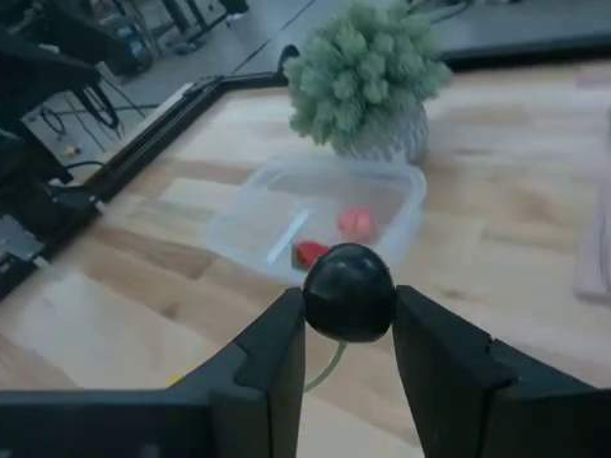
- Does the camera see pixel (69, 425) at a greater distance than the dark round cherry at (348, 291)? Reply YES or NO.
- NO
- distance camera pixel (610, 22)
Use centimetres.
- 199.7 centimetres
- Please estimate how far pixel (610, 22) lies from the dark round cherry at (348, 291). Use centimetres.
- 261.6 centimetres
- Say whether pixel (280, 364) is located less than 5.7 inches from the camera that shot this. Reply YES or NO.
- YES
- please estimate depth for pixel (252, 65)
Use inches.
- 138.0 inches
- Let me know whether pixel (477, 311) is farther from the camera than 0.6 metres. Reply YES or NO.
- NO
